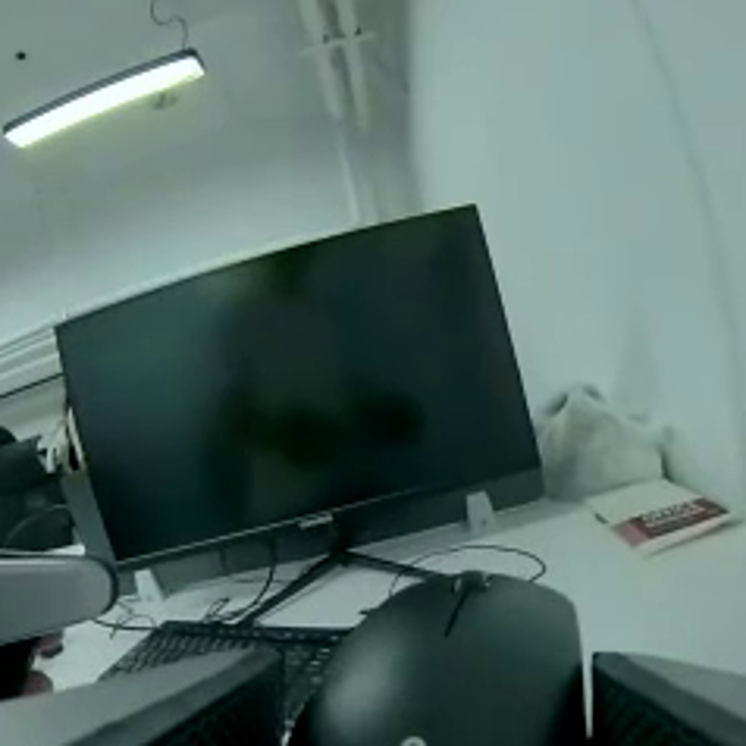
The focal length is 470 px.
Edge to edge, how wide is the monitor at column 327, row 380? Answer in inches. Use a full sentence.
The true width of the monitor at column 327, row 380 is 13.6 in.

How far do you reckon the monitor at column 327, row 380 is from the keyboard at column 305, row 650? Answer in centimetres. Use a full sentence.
The distance from the monitor at column 327, row 380 to the keyboard at column 305, row 650 is 31.0 cm.

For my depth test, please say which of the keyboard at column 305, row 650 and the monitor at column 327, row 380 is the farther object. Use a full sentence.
Of the keyboard at column 305, row 650 and the monitor at column 327, row 380, the one with the larger depth is the monitor.

